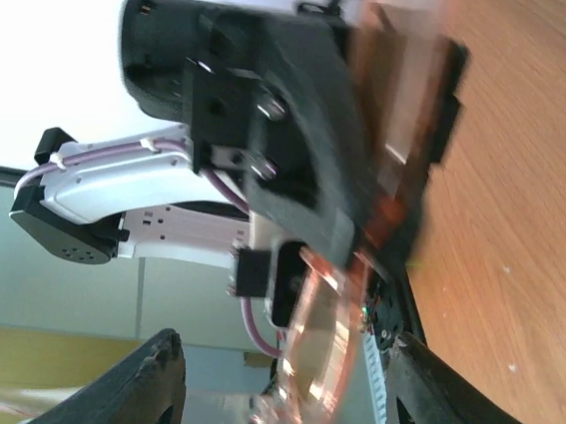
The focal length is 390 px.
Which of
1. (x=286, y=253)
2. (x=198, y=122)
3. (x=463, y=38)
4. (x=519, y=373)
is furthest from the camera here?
(x=463, y=38)

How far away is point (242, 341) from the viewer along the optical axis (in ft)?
5.12

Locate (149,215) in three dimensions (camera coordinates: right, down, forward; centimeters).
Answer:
(-14.2, 0.4, 41.5)

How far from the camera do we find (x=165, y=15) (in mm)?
193

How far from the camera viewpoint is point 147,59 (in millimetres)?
197

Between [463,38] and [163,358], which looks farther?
[463,38]

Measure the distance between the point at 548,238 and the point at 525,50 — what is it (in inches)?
7.07

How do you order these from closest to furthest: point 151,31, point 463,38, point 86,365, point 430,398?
point 430,398, point 151,31, point 463,38, point 86,365

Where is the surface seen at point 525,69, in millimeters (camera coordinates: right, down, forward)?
(222, -131, 354)

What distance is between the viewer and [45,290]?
1285 millimetres

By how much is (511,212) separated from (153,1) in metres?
0.32

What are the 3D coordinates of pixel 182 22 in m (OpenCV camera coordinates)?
(-0.050, -0.095, 0.194)

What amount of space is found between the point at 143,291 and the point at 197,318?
23.2 centimetres

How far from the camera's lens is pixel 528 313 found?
31.0 cm

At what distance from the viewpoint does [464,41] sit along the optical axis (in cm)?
45.1

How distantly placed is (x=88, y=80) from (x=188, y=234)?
0.38 m

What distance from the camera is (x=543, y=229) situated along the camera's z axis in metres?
0.31

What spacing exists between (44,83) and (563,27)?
692mm

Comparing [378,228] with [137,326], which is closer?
[378,228]

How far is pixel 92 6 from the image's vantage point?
1.792 feet

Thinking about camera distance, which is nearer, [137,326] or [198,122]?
[198,122]

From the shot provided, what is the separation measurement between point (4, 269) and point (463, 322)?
4.399 feet

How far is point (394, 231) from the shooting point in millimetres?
78
